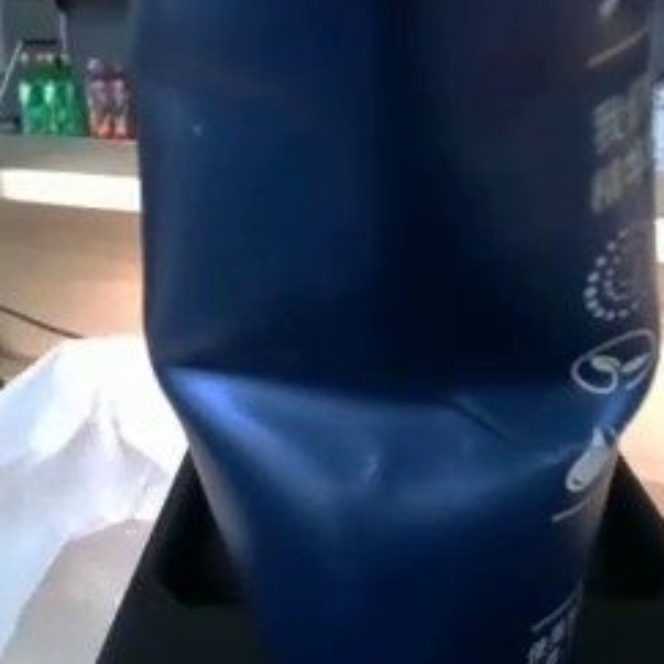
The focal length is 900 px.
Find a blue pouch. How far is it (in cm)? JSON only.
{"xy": [392, 20], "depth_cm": 4.7}
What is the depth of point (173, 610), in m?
0.08
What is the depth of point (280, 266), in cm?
5.4
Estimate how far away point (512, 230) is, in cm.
5.2
